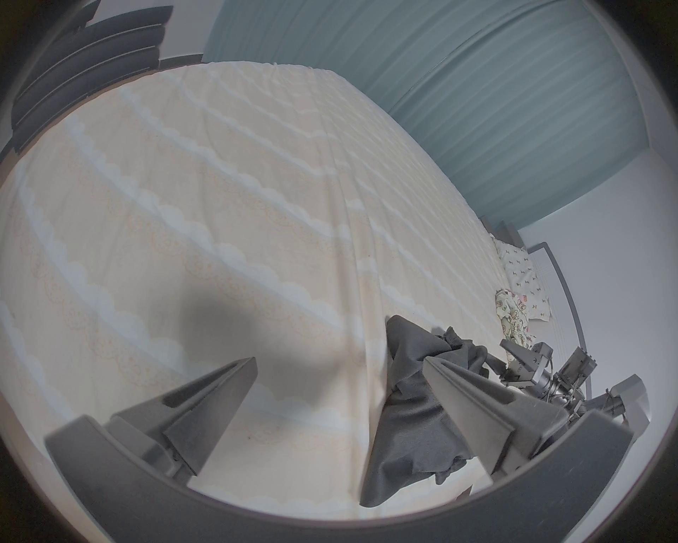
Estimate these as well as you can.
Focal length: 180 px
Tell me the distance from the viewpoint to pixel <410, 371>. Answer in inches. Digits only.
5.6

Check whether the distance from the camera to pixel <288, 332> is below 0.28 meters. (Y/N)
Y

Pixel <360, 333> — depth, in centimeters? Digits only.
15.6

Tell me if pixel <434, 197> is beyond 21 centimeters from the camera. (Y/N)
Y

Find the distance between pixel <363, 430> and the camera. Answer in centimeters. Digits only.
12.0

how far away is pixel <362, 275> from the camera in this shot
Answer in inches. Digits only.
7.4

